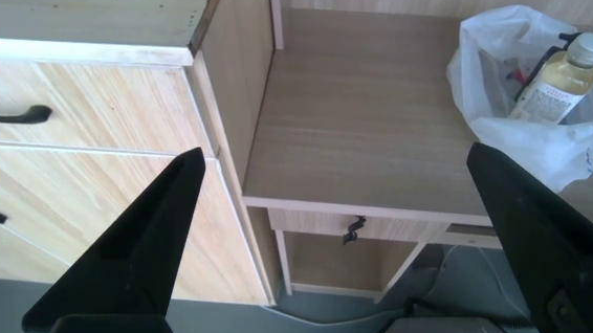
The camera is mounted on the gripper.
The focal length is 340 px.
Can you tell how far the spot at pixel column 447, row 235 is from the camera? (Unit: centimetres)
Estimated at 58.2 cm.
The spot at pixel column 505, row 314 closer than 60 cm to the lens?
no
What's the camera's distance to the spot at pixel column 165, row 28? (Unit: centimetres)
The camera is 29.3 cm from the spot at pixel column 165, row 28.
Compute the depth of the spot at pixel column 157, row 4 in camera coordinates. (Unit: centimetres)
Depth: 31.4 cm.
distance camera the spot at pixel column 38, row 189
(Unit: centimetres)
The depth is 50.7 cm.
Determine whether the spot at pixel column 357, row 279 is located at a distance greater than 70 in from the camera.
no
